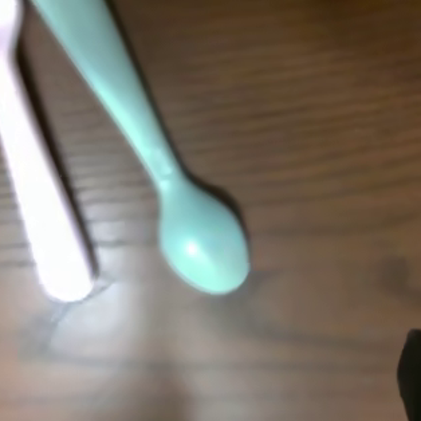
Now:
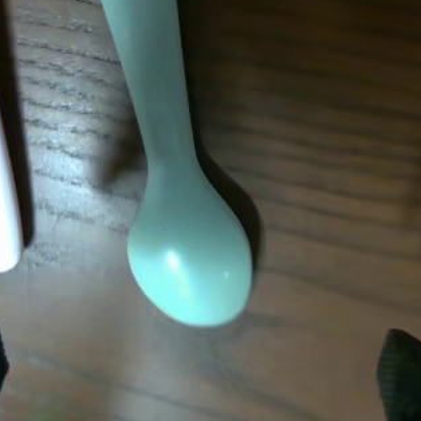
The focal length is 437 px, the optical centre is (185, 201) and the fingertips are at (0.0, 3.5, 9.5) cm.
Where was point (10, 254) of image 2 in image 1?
[87, 281]
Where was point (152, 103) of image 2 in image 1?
[147, 150]
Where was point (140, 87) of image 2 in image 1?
[136, 142]
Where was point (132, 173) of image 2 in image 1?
[150, 200]
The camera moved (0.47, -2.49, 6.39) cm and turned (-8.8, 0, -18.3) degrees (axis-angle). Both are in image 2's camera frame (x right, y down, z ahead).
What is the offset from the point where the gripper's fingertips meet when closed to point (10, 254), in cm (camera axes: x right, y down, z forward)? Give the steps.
In image 1: (87, 281)
Lens distortion: small
With the camera's turn undone = (87, 281) rotated by (8.8, 0, 18.3) degrees = (79, 180)
Shift in y = 180 - 254 = -74 px
Pixels from centre = 180 - 201 = -21 px
Depth = (focal length * move down - pixels from centre * move ahead) / shift = (437 * (-2.49) - (-21) * 6.39) / (-74) = (-1088.13 - (-134.19)) / (-74) = -953.94 / (-74) = 12.9 cm
Right of the camera = (x - centre x) * depth / focal length = (10 - 185) * 12.9 / 437 = -5.2 cm
Down from the camera = (y - centre y) * depth / focal length = (254 - 201) * 12.9 / 437 = 1.6 cm
Offset = (right, down, depth) - fingertips = (-5.2, 1.6, 12.9) - (0.0, 3.5, 9.5) = (-5.2, -1.9, 3.4) cm
Between the fingers? no
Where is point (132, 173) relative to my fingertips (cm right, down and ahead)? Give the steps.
In image 1: (150, 200)
Lens distortion: small
With the camera's turn undone = (150, 200) rotated by (8.8, 0, 18.3) degrees = (162, 122)
Shift in y = 122 - 173 = -51 px
Pixels from centre = 122 - 201 = -79 px
Depth = (focal length * move down - pixels from centre * move ahead) / shift = (437 * (-2.49) - (-79) * 6.39) / (-51) = (-1088.13 - (-504.81)) / (-51) = -583.32 / (-51) = 11.4 cm
Right of the camera = (x - centre x) * depth / focal length = (132 - 185) * 11.4 / 437 = -1.4 cm
Down from the camera = (y - centre y) * depth / focal length = (173 - 201) * 11.4 / 437 = -0.7 cm
Offset = (right, down, depth) - fingertips = (-1.4, -0.7, 11.4) - (0.0, 3.5, 9.5) = (-1.4, -4.2, 1.9) cm
Between the fingers? no
